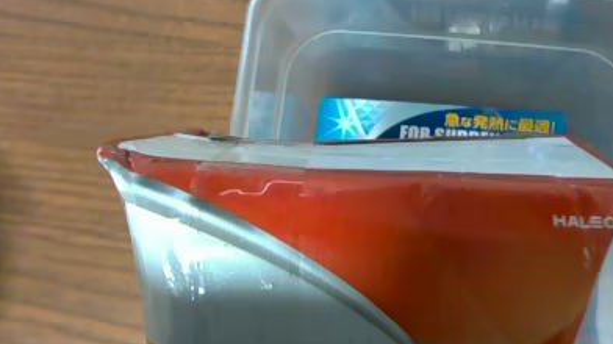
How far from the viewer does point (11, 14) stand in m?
0.278

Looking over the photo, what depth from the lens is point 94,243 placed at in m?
0.254

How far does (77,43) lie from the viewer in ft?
0.888

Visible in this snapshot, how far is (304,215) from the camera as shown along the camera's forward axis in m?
0.061

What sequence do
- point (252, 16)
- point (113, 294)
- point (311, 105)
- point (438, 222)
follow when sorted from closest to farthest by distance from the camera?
point (438, 222)
point (252, 16)
point (311, 105)
point (113, 294)

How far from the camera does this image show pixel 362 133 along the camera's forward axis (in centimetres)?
21.1

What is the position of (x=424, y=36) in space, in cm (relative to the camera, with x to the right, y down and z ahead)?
(4.1, -4.6, 17.3)

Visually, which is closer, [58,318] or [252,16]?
[252,16]

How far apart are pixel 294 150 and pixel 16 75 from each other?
254 mm

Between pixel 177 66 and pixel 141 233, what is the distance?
0.209 m

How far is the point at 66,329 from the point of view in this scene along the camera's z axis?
0.249m

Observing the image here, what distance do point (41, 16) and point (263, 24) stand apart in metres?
0.181

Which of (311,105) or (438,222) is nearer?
(438,222)

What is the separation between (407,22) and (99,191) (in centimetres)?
17.3

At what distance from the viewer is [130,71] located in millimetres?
264

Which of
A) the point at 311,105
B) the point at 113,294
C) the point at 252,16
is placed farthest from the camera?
the point at 113,294

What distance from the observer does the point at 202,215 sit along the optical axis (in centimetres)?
6.3

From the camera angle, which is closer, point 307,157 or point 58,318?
point 307,157

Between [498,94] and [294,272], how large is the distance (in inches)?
6.63

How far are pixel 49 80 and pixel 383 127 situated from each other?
17.5cm

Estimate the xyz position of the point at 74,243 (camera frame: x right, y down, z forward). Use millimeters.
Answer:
(-113, 35, 255)

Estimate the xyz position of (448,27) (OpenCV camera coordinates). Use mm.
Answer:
(47, -48, 167)

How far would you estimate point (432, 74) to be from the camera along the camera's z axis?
19.6cm
